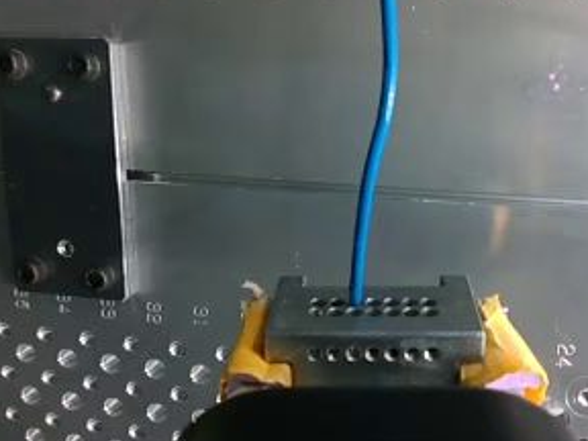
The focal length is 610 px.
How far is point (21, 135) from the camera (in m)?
0.237
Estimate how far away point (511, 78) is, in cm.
20.3
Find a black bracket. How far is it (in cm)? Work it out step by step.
Pixel: (60, 145)
Edges: (49, 39), (72, 295)
Span in pixels = √((72 − 49)² + (295 − 39)²) = 257 px
Actual span ≈ 9.8 cm
Distance from the camera = focal length × actual span / span in pixels = 610 × 9.8 / 257 = 23.3 cm
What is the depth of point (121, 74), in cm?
22.8
